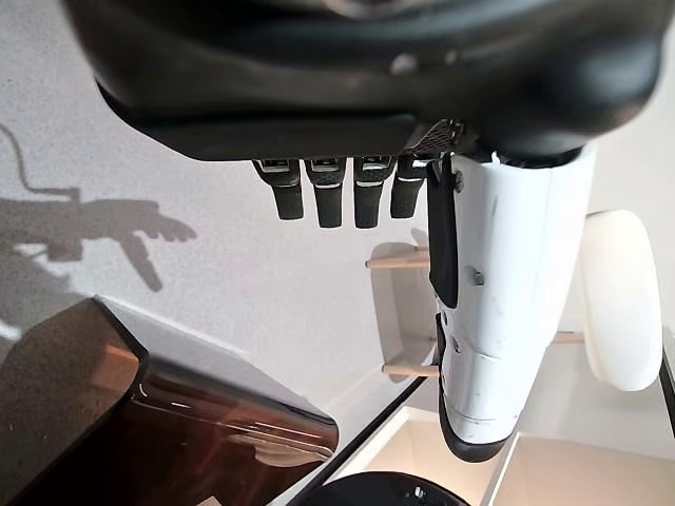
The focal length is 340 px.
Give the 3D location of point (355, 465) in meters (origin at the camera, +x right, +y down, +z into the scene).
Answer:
(0.023, 0.554, 0.866)

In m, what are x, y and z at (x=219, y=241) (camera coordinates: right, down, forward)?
(-0.266, -0.012, 0.711)

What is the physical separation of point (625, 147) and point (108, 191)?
58.75 inches

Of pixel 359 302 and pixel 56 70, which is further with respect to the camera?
pixel 359 302

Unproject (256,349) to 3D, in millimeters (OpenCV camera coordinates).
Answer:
(-200, 225, 753)

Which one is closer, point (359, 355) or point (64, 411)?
point (64, 411)

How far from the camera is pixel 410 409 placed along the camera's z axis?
1.050 m

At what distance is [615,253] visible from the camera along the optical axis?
83.4 cm

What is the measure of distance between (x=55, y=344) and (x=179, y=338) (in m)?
0.171

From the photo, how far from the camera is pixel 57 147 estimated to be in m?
0.526

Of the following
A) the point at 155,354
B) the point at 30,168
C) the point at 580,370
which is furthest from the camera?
the point at 580,370

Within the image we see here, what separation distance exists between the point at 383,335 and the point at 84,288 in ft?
2.656

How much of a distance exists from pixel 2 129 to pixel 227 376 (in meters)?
0.485

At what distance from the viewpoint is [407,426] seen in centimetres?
102.7

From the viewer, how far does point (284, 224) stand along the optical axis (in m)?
0.843

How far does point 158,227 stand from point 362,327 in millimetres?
630

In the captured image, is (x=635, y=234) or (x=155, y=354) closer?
(x=155, y=354)

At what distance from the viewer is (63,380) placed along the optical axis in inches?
19.86

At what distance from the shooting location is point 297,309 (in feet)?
2.794

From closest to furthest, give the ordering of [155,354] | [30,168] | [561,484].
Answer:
[155,354] → [30,168] → [561,484]

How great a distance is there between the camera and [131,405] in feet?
0.896

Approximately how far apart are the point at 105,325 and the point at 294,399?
33.6cm

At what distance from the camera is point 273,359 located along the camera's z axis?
0.782 meters
